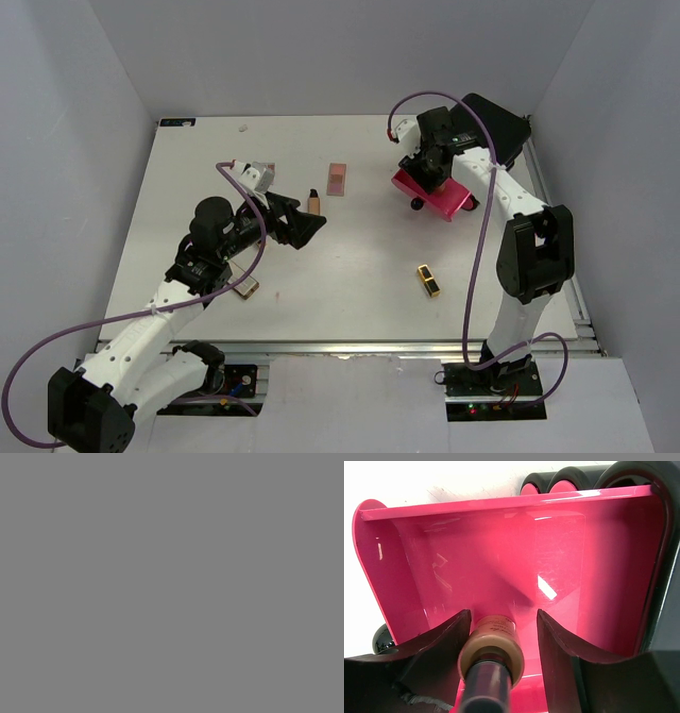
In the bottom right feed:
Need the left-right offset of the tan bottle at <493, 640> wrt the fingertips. 0.3 cm to the left
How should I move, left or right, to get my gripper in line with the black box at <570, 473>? Right
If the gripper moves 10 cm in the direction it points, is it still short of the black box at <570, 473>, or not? No
